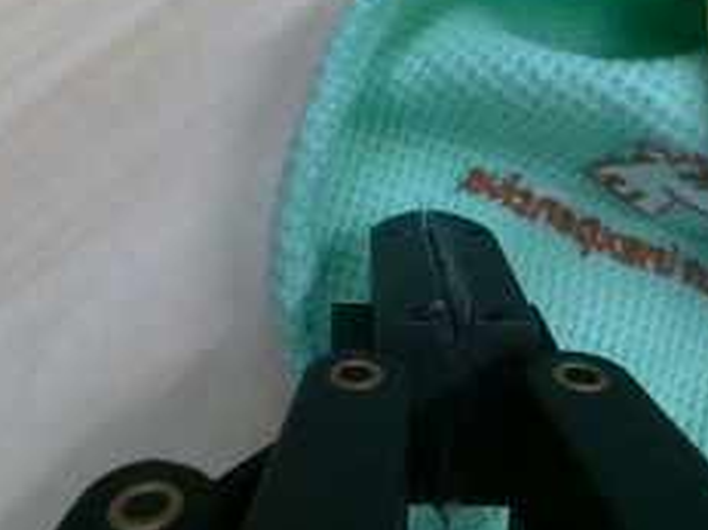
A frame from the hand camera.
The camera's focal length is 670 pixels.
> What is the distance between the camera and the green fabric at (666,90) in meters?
That's 0.097 m.
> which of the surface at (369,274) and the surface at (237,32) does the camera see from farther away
The surface at (237,32) is farther.
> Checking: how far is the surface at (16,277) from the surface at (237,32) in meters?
That's roughly 0.059 m.
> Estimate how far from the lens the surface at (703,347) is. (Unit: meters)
The camera is 0.100 m from the surface at (703,347).
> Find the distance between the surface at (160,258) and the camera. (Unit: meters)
Maybe 0.113 m.
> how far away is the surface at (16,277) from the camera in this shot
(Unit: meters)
0.110 m, roughly.
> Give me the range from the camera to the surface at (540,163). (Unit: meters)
0.102 m or so.
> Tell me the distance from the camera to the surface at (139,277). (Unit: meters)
Depth: 0.112 m.
